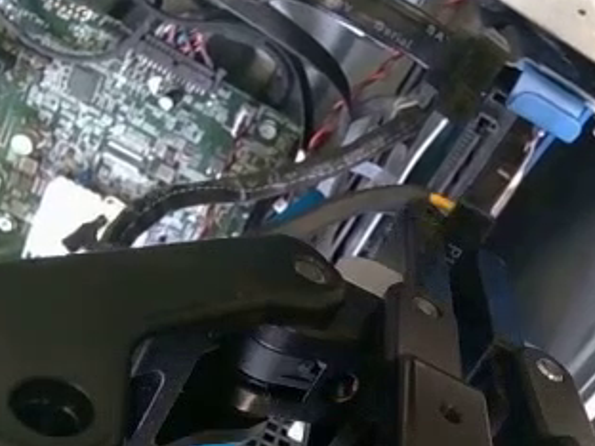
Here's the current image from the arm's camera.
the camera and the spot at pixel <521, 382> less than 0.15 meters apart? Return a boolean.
true

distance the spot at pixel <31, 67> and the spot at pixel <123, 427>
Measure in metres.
roughly 0.270 meters

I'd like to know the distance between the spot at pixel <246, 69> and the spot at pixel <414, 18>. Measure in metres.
roughly 0.195 meters

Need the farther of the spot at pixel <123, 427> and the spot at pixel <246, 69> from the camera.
the spot at pixel <246, 69>

